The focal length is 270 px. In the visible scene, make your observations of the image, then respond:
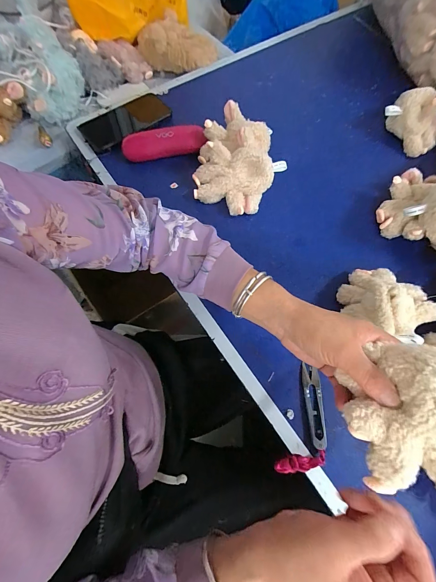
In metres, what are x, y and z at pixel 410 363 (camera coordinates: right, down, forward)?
(0.156, 0.058, 0.218)

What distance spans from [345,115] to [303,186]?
0.212 meters

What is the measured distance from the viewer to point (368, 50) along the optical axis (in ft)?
1.936

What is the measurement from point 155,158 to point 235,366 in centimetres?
38.1

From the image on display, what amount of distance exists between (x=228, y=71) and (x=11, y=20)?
1.387ft

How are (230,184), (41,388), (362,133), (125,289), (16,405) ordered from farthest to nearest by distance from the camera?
(125,289), (362,133), (230,184), (41,388), (16,405)

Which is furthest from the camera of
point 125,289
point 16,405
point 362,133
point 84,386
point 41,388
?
point 125,289

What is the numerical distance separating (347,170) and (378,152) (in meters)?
0.087

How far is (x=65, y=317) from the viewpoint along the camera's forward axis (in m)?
0.264

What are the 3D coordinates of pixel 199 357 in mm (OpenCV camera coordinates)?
(-38, 136, 550)

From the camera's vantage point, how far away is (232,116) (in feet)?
1.540

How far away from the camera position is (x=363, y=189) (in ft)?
1.607

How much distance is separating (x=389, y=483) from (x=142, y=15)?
0.806 metres

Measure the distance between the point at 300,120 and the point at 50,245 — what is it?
51.3 centimetres

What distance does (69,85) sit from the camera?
51.1 centimetres

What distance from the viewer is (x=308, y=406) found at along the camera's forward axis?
348 mm

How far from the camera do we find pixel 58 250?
25.3 centimetres

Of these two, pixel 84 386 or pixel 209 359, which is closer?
pixel 84 386

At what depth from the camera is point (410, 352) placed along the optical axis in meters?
0.226

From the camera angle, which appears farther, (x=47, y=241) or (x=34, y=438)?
(x=47, y=241)

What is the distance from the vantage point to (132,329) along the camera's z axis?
1.768 feet

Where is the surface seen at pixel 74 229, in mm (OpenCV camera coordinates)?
(-139, -59, 261)
